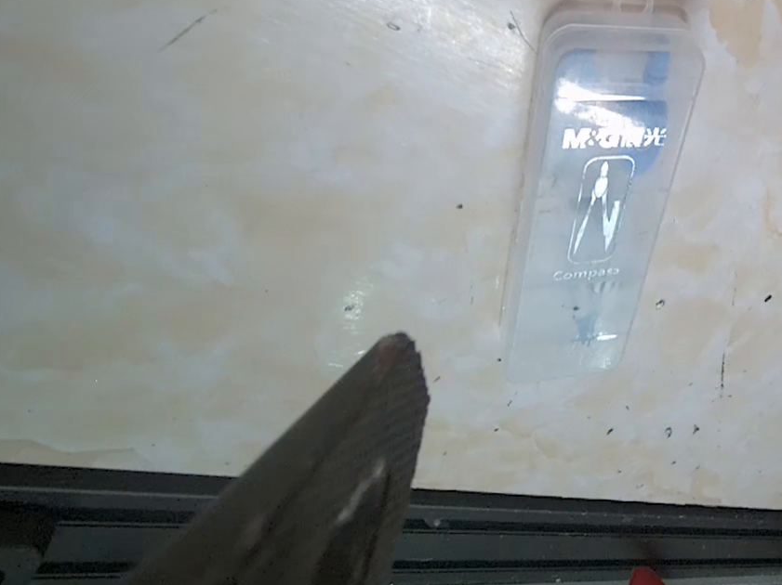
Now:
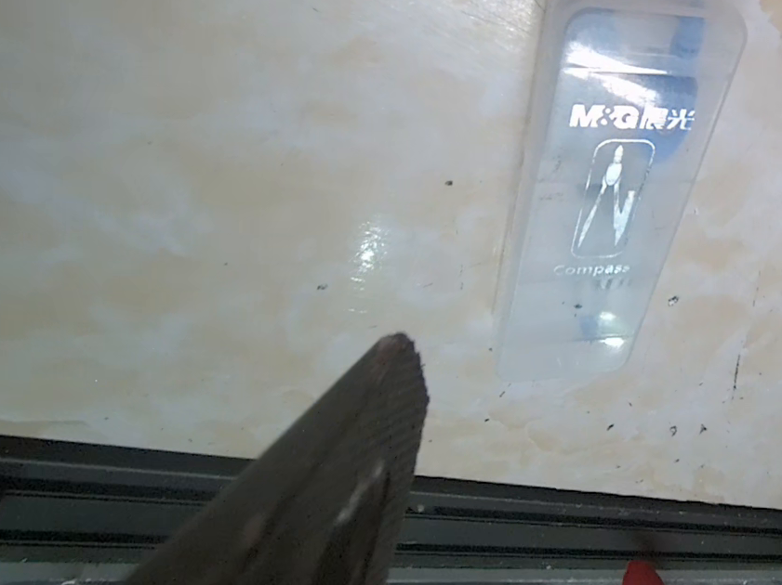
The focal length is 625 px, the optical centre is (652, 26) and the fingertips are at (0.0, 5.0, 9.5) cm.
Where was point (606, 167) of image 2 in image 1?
[595, 182]
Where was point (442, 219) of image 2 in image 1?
[453, 239]
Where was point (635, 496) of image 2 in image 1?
[636, 501]
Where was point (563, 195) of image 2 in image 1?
[559, 208]
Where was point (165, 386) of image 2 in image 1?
[207, 410]
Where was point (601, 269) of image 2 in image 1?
[594, 273]
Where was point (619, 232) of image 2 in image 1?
[608, 239]
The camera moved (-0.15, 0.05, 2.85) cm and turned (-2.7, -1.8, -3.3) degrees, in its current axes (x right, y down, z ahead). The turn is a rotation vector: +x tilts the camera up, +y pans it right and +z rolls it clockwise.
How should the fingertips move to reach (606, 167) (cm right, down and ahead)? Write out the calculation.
Match in image 1: (595, 182)
Lens distortion: small, but non-square pixels can throw off triangulation
Depth by eye: about 14.6 cm
Right of the camera: about -1.1 cm
Down from the camera: about 3.1 cm
Offset = (right, down, depth) - fingertips = (-1.1, 3.1, 14.6) - (0.0, 5.0, 9.5) = (-1.1, -1.9, 5.1) cm
Between the fingers? no
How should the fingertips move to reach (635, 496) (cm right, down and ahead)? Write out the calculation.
Match in image 1: (636, 501)
Lens distortion: small
Corrected for the turn = (636, 501) rotated by (2.7, 1.8, 3.3) degrees = (630, 455)
Disparity in y = 455 - 496 = -41 px
Pixels from centre = 455 - 26 = 429 px
Depth = (focal length * move down - pixels from centre * move ahead) / disparity = (625 * 0.05 - 429 * 2.85) / (-41) = (31.25 - 1222.65) / (-41) = -1191.4 / (-41) = 29.1 cm
Right of the camera: about -0.8 cm
Down from the camera: about 20.6 cm
Offset = (right, down, depth) - fingertips = (-0.8, 20.6, 29.1) - (0.0, 5.0, 9.5) = (-0.8, 15.6, 19.6) cm
Between the fingers? no
